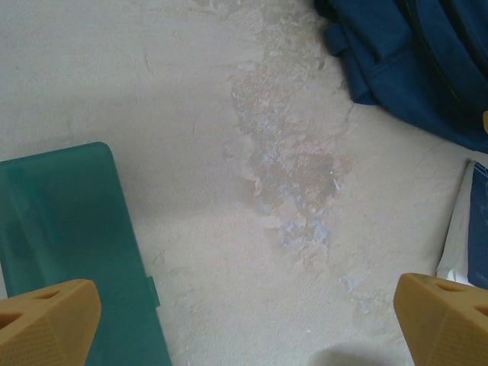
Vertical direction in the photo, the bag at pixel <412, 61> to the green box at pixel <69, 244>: down.
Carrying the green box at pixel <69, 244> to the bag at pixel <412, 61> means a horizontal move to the right in the frame.
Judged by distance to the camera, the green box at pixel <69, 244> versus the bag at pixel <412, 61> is closer.
